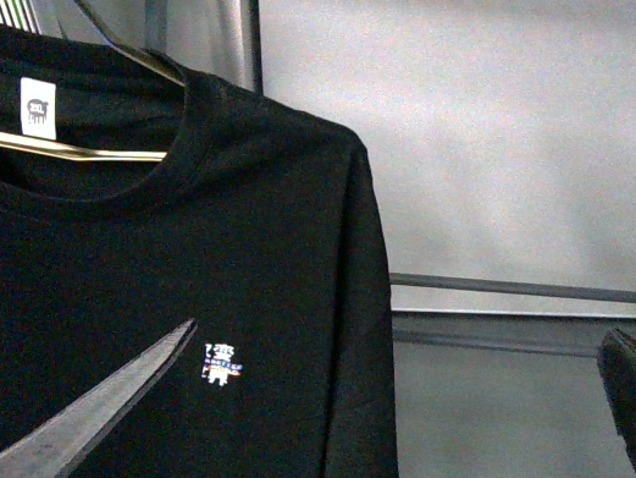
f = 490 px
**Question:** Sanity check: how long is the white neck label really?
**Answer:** 3.2 cm

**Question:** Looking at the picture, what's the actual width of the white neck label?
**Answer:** 1.9 cm

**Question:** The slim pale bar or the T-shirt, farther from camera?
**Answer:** the T-shirt

